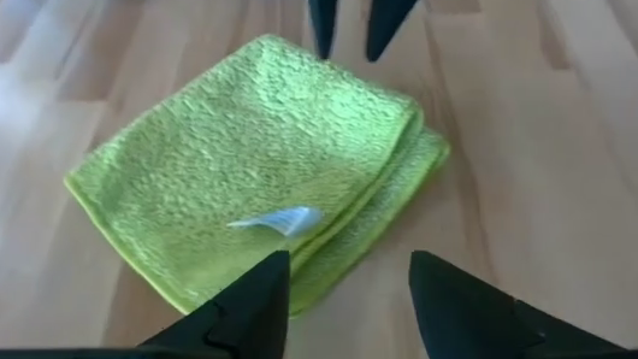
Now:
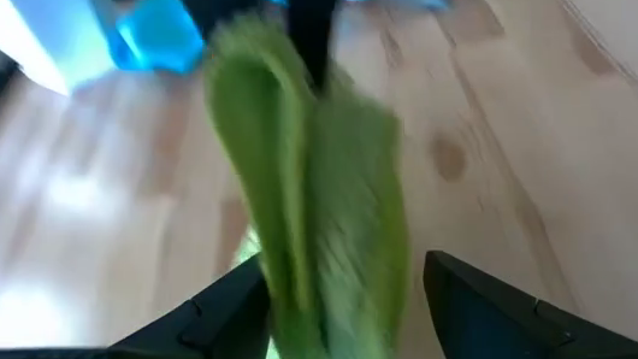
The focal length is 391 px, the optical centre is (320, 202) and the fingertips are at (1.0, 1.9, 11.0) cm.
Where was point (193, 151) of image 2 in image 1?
[137, 61]
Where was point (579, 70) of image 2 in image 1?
[539, 61]
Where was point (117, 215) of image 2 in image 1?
[37, 115]
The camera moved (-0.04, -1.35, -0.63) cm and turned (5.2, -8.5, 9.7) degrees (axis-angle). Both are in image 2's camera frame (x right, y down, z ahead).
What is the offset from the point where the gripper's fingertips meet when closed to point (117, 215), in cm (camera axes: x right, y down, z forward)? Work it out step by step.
Match in image 1: (37, 115)
Lens distortion: small
With the camera's turn undone = (37, 115) rotated by (-5.2, 8.5, -9.7) degrees = (113, 197)
Disparity in y = 197 − 215 = -18 px
Pixels from centre = 197 − 202 = -5 px
Depth = (focal length × move down − pixels from centre × move ahead) ÷ disparity = (391 × (-1.35) − (-5) × (-0.63)) ÷ (-18) = (-527.85 − 3.15) ÷ (-18) = -531 ÷ (-18) = 29.5 cm
Right of the camera ≈ -15.5 cm
Down from the camera ≈ 1.0 cm
From the fingertips = (right, down, depth) − fingertips = (-15.5, 1.0, 29.5) − (1.0, 1.9, 11.0) = (-16.5, -0.9, 18.5) cm
Would closing now pinch that exact spot? no
